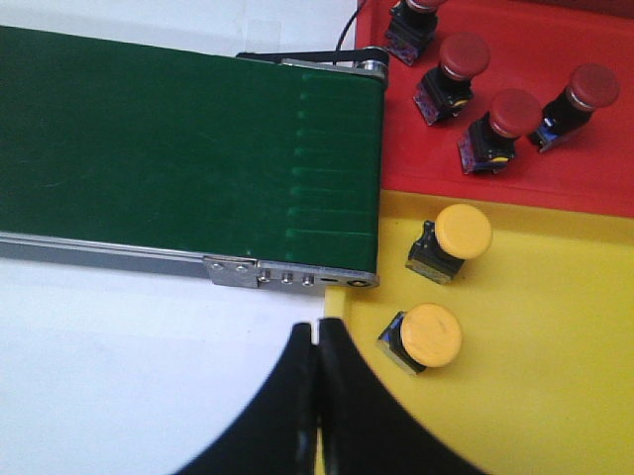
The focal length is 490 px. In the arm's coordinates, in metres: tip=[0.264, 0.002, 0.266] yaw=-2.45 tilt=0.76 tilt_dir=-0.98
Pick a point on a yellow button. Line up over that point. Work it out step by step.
Yellow button: pixel (463, 228)
Where the gripper would land: (292, 407)
Gap right in the image ≈ 0.109 m
Gap up in the image ≈ 0.105 m
Image right, in the arm's axes = (cos(yaw), sin(yaw)) = (cos(-2.45), sin(-2.45)) = (-0.770, -0.638)
Image up, in the arm's axes = (-sin(yaw), cos(yaw)) = (0.638, -0.770)
Move = gap right × image right + gap up × image up = 0.109 × (-0.770, -0.638) + 0.105 × (0.638, -0.770) = (-0.017, -0.150) m
New position = tip + move = (0.264, 0.002) + (-0.017, -0.150) = (0.247, -0.148) m
Distance to move = √((-0.017)² + (-0.150)²) = 0.151 m
Lined up already (within 0.02 m)? 0.151 ≥ 0.02, so no
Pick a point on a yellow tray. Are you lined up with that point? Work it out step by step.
Yellow tray: pixel (533, 398)
Where the gripper would land: (292, 407)
Gap right in the image ≈ 0.176 m
Gap up in the image ≈ 0.005 m
Image right, in the arm's axes = (cos(yaw), sin(yaw)) = (cos(-2.45), sin(-2.45)) = (-0.770, -0.638)
Image up, in the arm's axes = (-sin(yaw), cos(yaw)) = (0.638, -0.770)
Move = gap right × image right + gap up × image up = 0.176 × (-0.770, -0.638) + 0.005 × (0.638, -0.770) = (-0.132, -0.116) m
New position = tip + move = (0.264, 0.002) + (-0.132, -0.116) = (0.132, -0.114) m
Distance to move = √((-0.132)² + (-0.116)²) = 0.176 m
Lined up (within 0.02 m)? 0.176 ≥ 0.02, so no
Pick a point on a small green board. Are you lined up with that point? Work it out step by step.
Small green board: pixel (161, 152)
Where the gripper would land: (292, 407)
Gap right in the image ≈ -0.089 m
Gap up in the image ≈ 0.156 m
Image right, in the arm's axes = (cos(yaw), sin(yaw)) = (cos(-2.45), sin(-2.45)) = (-0.770, -0.638)
Image up, in the arm's axes = (-sin(yaw), cos(yaw)) = (0.638, -0.770)
Move = gap right × image right + gap up × image up = -0.089 × (-0.770, -0.638) + 0.156 × (0.638, -0.770) = (0.168, -0.063) m
New position = tip + move = (0.264, 0.002) + (0.168, -0.063) = (0.432, -0.061) m
Distance to move = √(0.168² + (-0.063)²) = 0.179 m
Lined up (within 0.02 m)? 0.179 ≥ 0.02, so no
